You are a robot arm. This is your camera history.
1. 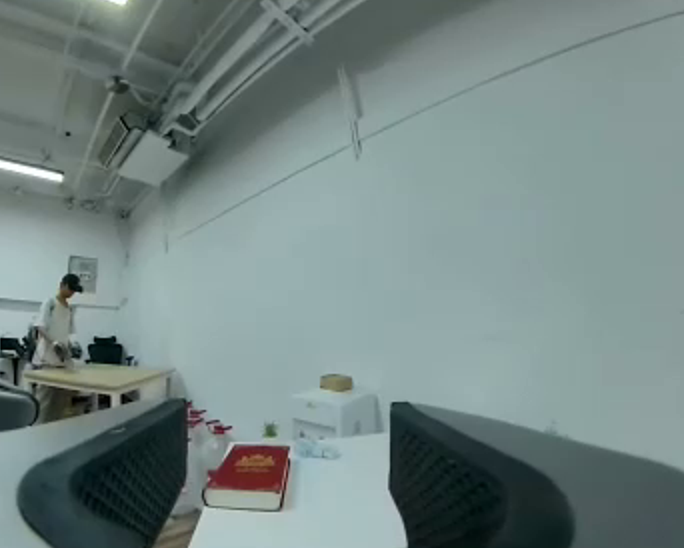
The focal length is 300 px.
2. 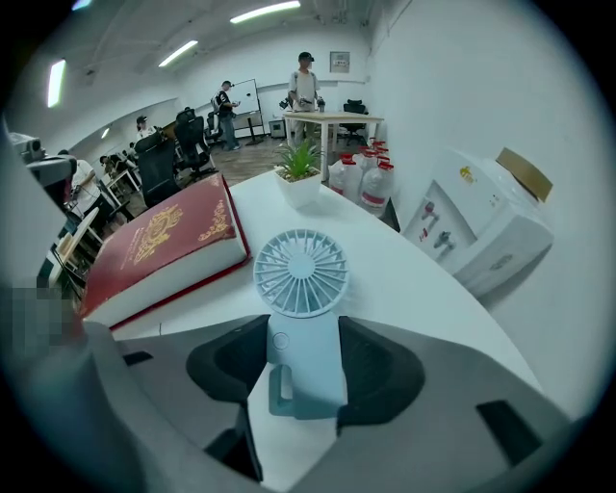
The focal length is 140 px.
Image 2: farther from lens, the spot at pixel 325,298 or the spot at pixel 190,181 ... The spot at pixel 190,181
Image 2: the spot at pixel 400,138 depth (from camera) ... 1.08 meters
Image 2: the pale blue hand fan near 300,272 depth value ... 0.10 meters
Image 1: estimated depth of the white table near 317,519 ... 0.54 meters
